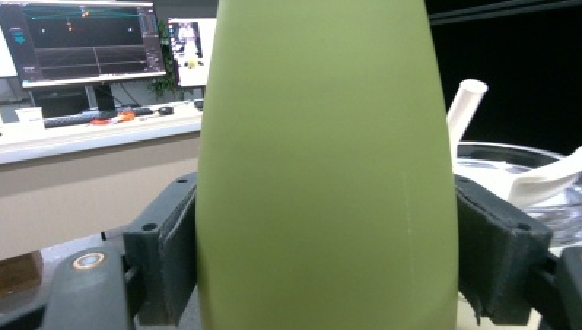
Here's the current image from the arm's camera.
please estimate depth for the spot at (250, 248)
Reply in plain English.

Around 6.4 centimeters.

Taking depth into account, what's the distance between the spot at (506, 263) and the spot at (120, 148)? Reply in plain English.

It comes to 138.7 centimeters.

Depth-wise, the spot at (120, 148) or the spot at (369, 165): which comes first? Reply in plain English.

The closer one is the spot at (369, 165).

How far into the scene is the spot at (506, 263), counting from the camera? Reply in plain English.

Its depth is about 6.9 centimeters.

Tell me the distance from the viewpoint to the spot at (152, 260). Reply in plain English.

6.9 centimeters from the camera.

please estimate depth for the spot at (296, 187)
Reply in plain English.

6.1 centimeters or so.

For this image, determine the depth of the spot at (76, 104). Reply in plain English.

Somewhere near 352.1 centimeters.

How far apart, point to point, are the spot at (76, 104) and the spot at (369, 165)? Reply in plain English.

approx 426.9 centimeters

